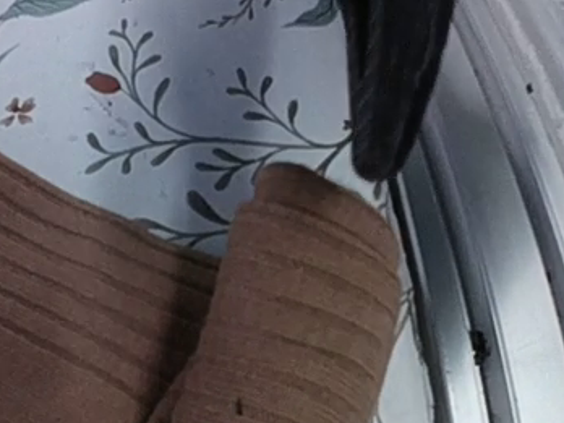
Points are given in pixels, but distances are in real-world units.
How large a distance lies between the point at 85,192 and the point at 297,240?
0.065 metres

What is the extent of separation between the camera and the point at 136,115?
0.478 ft

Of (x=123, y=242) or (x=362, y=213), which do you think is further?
(x=123, y=242)

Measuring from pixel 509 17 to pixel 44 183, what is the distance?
0.176 m

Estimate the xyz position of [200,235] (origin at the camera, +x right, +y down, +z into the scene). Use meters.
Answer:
(-0.020, 0.006, 0.131)

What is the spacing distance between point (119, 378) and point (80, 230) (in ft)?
0.113

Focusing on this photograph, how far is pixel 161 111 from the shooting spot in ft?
0.485

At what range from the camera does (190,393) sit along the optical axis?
8.7cm

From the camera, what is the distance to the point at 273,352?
8.5 cm

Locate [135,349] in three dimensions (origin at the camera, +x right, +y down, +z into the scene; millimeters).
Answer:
(-30, 28, 108)

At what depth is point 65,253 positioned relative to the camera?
114 mm

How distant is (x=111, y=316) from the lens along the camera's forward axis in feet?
0.362

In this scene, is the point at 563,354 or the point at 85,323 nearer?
the point at 85,323

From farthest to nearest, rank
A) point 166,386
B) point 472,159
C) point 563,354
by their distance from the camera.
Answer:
point 472,159, point 563,354, point 166,386

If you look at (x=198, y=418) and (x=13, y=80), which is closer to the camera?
(x=198, y=418)

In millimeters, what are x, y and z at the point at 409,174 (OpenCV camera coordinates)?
(35, -10, 150)

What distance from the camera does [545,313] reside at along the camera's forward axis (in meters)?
0.136

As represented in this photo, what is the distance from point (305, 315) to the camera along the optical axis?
8.8 centimetres

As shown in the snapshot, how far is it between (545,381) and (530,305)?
21mm

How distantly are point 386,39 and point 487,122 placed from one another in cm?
10.8

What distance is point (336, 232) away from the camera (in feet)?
0.313

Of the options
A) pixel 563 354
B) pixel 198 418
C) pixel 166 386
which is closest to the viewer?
pixel 198 418

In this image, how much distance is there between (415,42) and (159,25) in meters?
0.116
